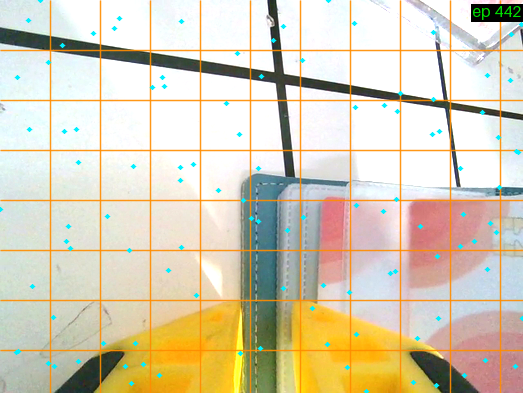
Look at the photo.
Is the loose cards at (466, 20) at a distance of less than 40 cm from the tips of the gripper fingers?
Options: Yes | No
Yes
